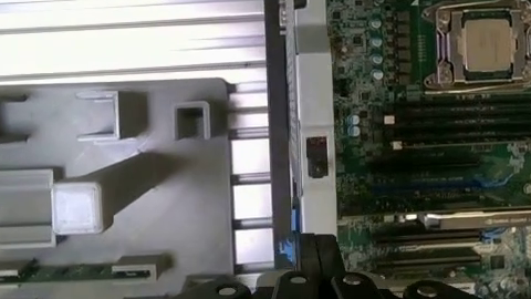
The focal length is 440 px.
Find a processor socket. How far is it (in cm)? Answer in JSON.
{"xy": [483, 37], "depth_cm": 35.4}
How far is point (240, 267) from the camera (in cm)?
38.0
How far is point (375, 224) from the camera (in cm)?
36.3
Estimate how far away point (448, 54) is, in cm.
35.6
